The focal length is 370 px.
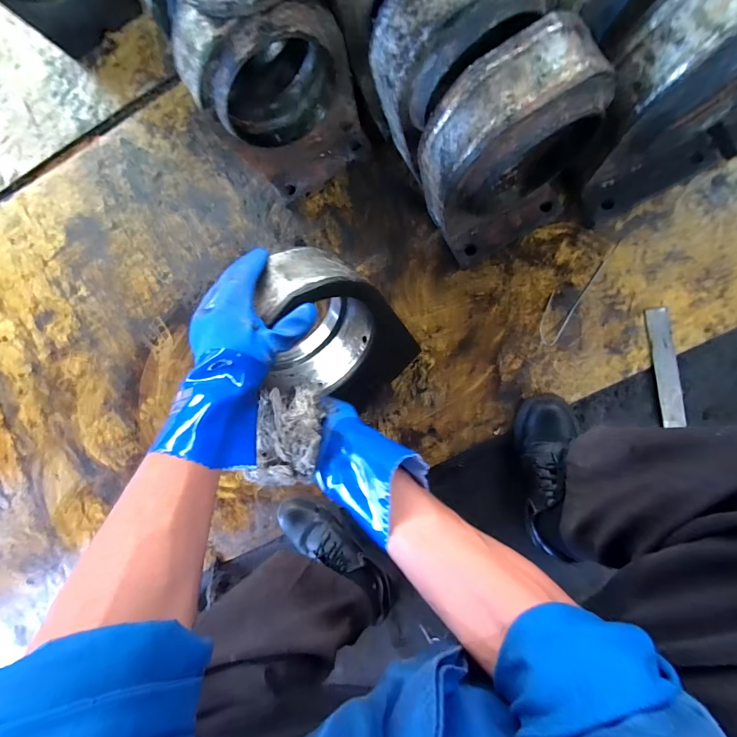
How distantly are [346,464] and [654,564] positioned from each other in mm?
279

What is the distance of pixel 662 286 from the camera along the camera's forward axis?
2.175ft

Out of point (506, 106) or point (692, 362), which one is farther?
point (692, 362)

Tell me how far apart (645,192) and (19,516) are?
1.507 metres

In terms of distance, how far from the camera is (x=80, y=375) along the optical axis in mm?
865

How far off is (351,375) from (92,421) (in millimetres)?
688

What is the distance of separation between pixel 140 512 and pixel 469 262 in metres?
0.616

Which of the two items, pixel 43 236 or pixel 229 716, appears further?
pixel 43 236

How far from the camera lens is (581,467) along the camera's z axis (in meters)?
0.532

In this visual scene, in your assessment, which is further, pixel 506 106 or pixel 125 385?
pixel 125 385

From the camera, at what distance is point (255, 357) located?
1.253ft

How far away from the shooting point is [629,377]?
680mm

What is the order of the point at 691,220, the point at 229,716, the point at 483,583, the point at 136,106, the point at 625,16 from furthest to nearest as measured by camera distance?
1. the point at 136,106
2. the point at 691,220
3. the point at 625,16
4. the point at 229,716
5. the point at 483,583

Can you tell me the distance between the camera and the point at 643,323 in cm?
66.2

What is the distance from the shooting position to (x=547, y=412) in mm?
650

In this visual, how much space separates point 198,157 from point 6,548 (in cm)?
105.0

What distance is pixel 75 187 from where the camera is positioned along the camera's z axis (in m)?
0.852

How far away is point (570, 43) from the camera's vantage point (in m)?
0.381

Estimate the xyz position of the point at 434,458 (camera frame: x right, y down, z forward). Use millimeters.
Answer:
(129, 175, 719)

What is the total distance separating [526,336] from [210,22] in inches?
26.00

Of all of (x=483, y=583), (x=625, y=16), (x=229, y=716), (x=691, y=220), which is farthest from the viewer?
(x=691, y=220)

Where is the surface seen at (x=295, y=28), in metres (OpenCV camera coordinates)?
(-0.091, -0.425, 0.456)

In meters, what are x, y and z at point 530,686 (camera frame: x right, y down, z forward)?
(0.117, 0.231, 0.271)
